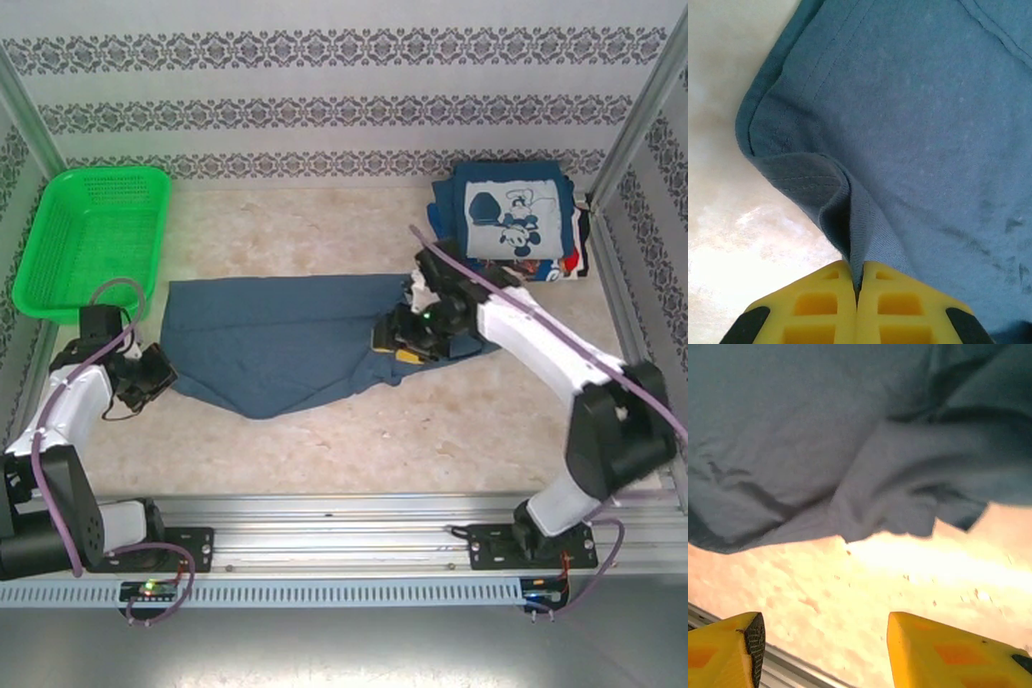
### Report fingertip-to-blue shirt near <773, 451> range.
Around 18.5 centimetres.

